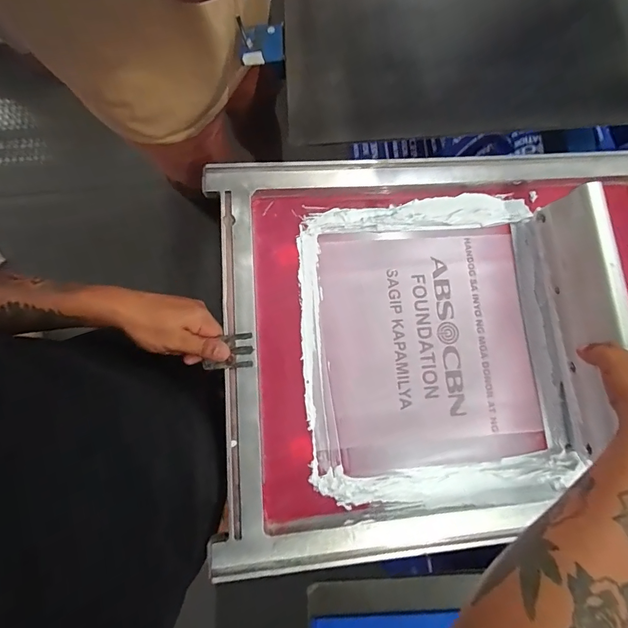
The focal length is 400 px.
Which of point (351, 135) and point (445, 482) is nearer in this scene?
point (445, 482)

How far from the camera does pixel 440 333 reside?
53.5 cm

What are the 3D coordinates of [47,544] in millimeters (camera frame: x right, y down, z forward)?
(-164, 139, 283)

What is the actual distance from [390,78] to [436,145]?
136mm

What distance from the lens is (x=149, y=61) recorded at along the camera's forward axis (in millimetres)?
580

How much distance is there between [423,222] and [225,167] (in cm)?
27.8

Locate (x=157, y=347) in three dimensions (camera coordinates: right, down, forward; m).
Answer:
(-0.167, 0.033, 0.460)

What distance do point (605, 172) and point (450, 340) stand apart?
0.34 metres

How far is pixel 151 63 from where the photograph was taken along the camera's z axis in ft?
1.91

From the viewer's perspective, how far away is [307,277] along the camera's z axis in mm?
535

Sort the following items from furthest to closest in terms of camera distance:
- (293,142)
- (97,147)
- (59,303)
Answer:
(97,147), (293,142), (59,303)

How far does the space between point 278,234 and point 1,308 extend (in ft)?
0.99

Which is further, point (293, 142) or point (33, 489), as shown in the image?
point (293, 142)

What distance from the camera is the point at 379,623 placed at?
544 millimetres

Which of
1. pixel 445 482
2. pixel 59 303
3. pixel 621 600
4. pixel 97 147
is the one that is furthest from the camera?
pixel 97 147

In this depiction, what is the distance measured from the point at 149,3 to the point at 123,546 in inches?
23.86

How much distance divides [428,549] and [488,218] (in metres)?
0.42

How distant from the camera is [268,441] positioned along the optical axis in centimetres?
52.2

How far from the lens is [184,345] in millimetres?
468

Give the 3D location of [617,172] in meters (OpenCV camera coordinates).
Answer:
(0.442, -0.205, 0.539)

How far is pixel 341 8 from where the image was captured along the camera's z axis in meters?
0.61

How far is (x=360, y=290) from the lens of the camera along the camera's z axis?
1.764 feet

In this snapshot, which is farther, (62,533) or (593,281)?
(593,281)
